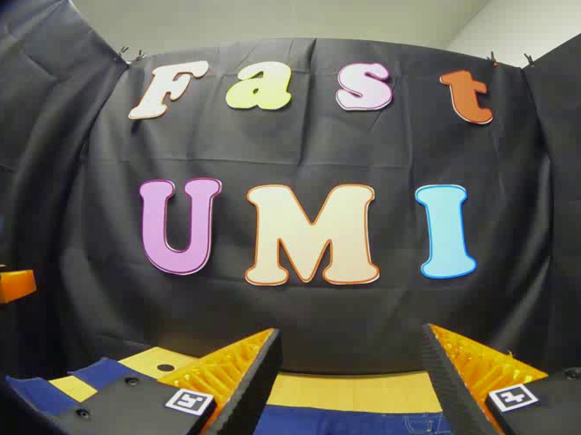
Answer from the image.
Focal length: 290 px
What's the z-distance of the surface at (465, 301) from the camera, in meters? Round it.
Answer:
0.58 m
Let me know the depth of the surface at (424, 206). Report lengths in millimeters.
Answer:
628 mm
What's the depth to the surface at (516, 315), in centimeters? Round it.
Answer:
57 cm
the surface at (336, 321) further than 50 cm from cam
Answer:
yep
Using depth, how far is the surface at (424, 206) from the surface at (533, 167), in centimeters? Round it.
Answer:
43 cm
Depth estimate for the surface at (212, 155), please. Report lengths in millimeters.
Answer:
736 mm
